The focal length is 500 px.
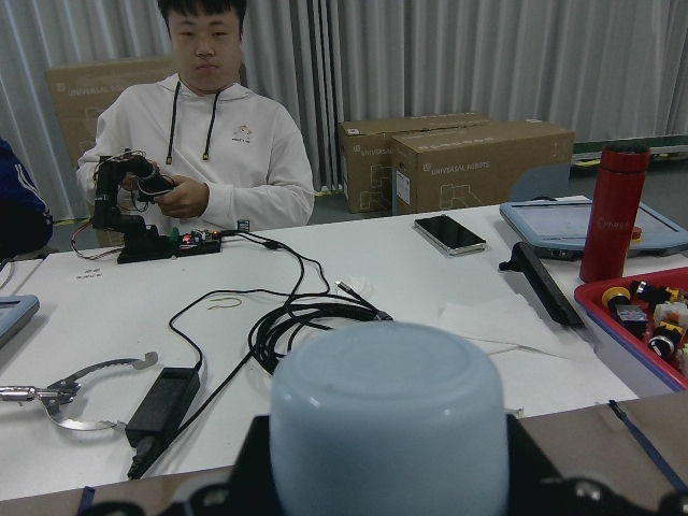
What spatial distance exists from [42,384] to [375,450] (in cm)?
71.0

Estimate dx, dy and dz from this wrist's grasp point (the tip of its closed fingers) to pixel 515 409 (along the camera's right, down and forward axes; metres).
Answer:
(0.187, 0.120, 0.427)

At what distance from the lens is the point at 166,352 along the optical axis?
0.72 metres

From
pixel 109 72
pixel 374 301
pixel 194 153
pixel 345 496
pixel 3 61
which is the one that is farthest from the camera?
pixel 3 61

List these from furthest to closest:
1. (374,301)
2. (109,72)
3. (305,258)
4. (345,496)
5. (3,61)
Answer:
(3,61)
(109,72)
(305,258)
(374,301)
(345,496)

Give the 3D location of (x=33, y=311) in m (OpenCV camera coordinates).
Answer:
(-0.500, 0.085, 0.798)

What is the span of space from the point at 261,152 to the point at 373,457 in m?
1.29

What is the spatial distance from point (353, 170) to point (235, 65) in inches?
67.58

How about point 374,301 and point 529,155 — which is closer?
point 374,301

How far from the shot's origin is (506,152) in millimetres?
2619

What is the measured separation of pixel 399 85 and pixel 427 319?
8.960ft

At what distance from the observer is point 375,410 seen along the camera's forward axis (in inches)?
4.13

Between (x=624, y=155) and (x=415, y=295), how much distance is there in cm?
36.7

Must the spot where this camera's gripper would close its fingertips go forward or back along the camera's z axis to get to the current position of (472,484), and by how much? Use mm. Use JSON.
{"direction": "back", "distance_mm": 49}

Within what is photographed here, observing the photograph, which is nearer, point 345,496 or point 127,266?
point 345,496

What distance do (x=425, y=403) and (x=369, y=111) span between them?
328.9 cm

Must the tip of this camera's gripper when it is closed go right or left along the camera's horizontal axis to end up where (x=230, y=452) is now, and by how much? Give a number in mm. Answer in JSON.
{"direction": "left", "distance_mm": 139}

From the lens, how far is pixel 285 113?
139.5cm

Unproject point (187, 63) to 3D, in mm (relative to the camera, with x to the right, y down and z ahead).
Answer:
(-398, -487, 1253)

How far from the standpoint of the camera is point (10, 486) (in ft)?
1.72

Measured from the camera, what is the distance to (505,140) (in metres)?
2.59

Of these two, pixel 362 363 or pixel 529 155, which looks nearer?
pixel 362 363

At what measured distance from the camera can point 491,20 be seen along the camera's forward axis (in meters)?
3.12

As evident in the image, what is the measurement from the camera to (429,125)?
303.6cm

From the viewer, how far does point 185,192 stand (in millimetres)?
1149

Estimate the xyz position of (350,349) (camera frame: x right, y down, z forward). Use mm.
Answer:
(1, 24, 129)

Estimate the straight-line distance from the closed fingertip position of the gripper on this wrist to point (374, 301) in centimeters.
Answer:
64.7
